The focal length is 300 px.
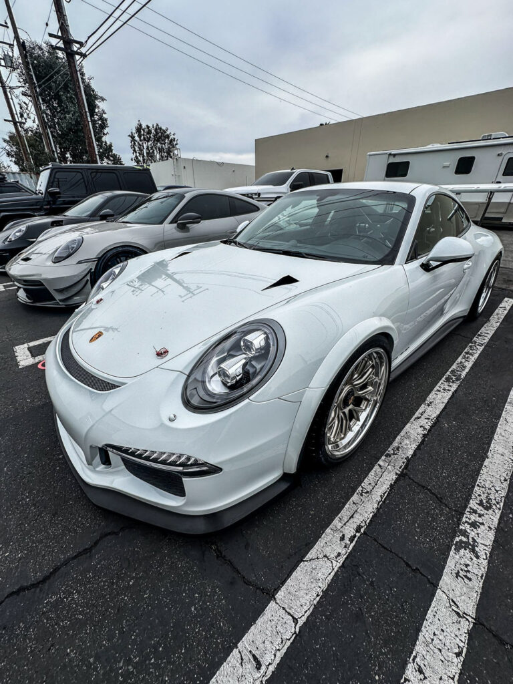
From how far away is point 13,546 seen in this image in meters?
1.31

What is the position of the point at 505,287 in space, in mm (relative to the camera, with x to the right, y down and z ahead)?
(3694, -808, 4496)

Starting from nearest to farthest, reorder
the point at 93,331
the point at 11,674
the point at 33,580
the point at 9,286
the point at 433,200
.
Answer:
the point at 11,674 < the point at 33,580 < the point at 93,331 < the point at 433,200 < the point at 9,286

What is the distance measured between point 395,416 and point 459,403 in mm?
539

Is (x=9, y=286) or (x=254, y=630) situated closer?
(x=254, y=630)

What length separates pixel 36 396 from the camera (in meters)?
2.27

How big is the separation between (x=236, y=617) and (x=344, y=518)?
611 millimetres

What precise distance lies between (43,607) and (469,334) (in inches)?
149

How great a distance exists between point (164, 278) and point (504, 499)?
2230mm

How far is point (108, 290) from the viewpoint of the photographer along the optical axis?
2.01 metres

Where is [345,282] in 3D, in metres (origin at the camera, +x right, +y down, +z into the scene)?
(0.47, -0.32, 1.60)

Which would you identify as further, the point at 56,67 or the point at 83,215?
the point at 56,67

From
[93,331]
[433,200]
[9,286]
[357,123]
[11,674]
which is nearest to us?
[11,674]

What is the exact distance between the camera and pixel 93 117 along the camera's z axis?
23.0 m

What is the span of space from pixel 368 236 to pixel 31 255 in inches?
151

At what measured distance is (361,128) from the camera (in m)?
18.0

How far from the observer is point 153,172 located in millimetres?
27188

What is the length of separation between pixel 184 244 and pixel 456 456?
3864mm

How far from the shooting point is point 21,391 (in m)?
2.32

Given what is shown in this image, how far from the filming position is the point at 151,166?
27266 mm

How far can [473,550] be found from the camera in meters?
1.30

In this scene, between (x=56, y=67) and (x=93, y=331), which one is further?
(x=56, y=67)

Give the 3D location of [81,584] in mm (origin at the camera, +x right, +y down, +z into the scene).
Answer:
(-681, 947, 1181)
